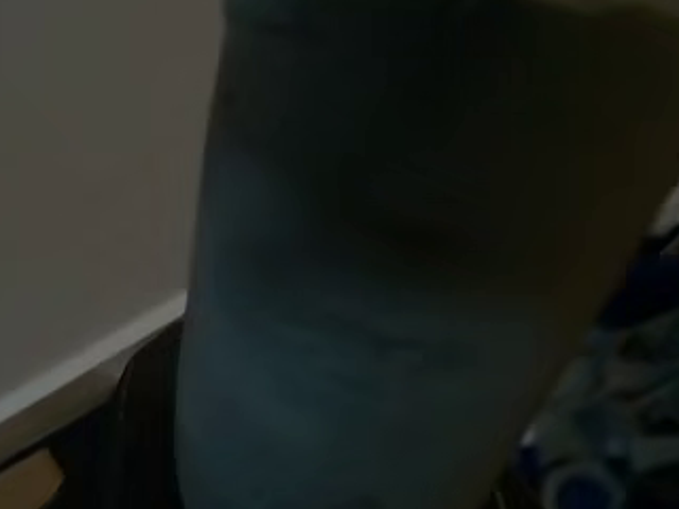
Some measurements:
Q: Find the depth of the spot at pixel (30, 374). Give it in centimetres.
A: Around 58.6 cm.
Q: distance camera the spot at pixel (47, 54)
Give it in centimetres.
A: That's 32.7 cm.
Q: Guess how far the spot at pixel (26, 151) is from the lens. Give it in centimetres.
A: That's 37.0 cm.
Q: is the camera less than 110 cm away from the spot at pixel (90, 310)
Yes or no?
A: yes
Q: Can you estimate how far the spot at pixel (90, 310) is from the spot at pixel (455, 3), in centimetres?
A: ~53.2 cm
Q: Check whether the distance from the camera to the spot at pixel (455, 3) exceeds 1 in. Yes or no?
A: yes
